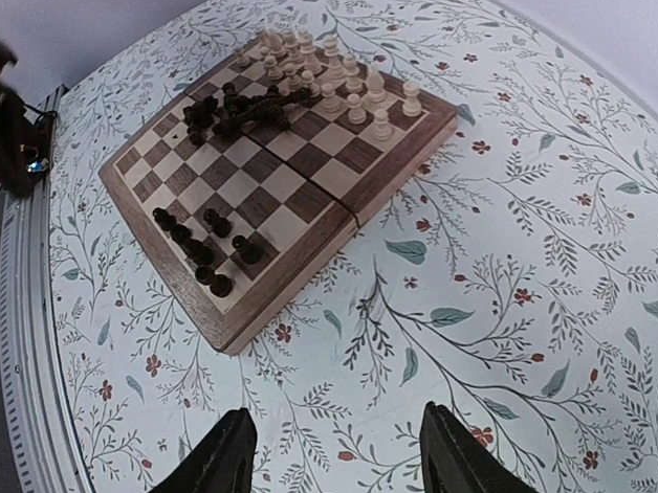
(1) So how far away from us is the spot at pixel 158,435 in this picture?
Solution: 24.4 cm
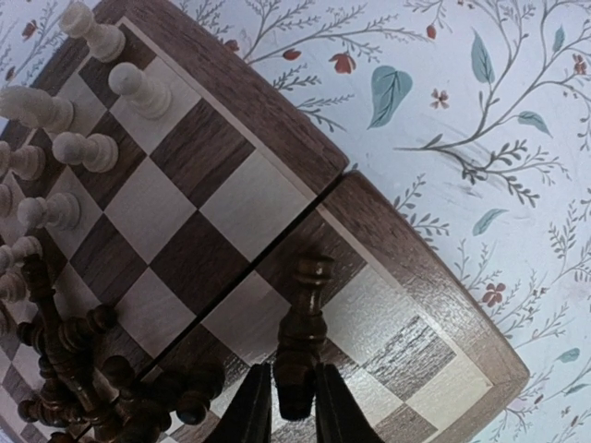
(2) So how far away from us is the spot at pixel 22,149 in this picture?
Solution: 10.1 cm
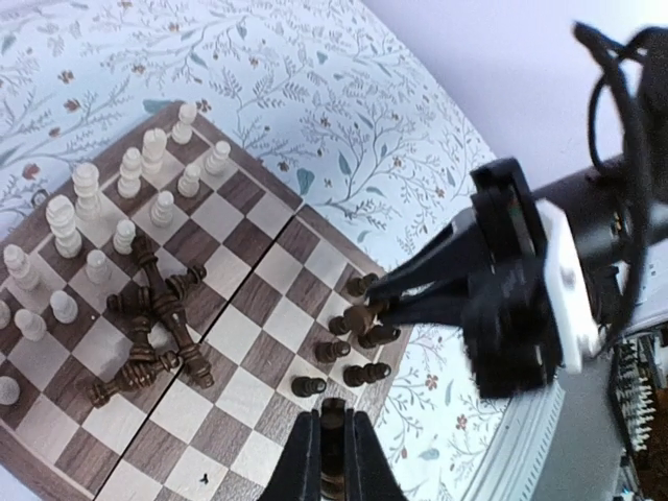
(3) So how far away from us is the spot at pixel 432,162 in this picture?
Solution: 48.5 cm
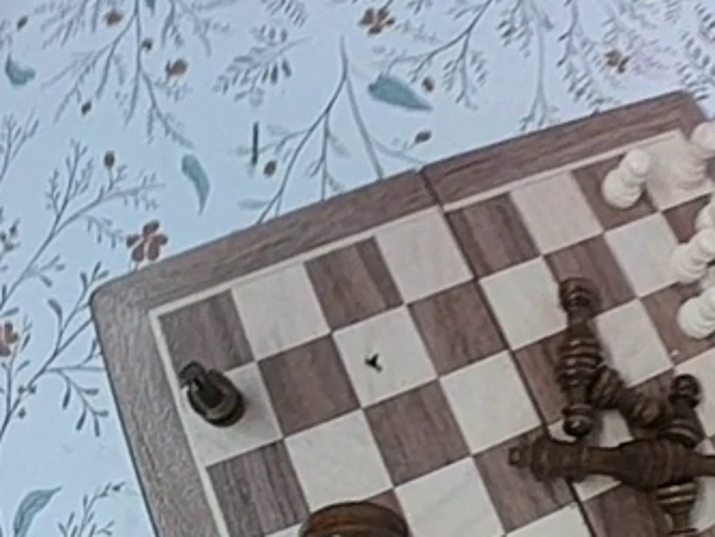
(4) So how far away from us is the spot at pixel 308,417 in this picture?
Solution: 25.6 cm
